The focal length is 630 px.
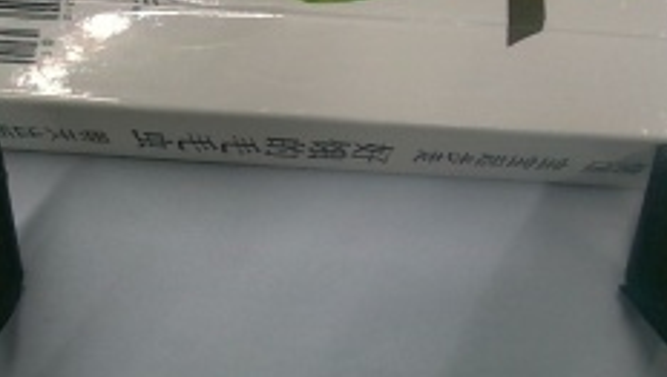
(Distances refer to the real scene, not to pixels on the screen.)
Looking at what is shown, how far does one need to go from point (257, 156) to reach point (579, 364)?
2.26 inches

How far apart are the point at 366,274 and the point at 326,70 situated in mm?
32

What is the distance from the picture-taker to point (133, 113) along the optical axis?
0.294 feet

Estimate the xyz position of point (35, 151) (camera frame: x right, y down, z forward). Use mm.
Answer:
(-49, -6, 99)

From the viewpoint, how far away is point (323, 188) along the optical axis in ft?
0.33

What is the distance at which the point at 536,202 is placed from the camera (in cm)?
10.4

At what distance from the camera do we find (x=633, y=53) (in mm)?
86

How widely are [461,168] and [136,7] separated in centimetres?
5.6

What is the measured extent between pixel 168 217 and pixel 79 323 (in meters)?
0.02

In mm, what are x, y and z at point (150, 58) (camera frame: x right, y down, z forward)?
(-27, -19, 90)

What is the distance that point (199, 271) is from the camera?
9.5cm

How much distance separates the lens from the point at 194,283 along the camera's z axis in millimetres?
94

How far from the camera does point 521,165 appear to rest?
0.329 feet

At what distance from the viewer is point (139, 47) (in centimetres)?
9.0

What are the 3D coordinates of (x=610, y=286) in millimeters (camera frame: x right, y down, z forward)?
(42, 15, 100)

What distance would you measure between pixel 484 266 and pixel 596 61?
3.4 cm

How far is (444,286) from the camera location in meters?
0.10
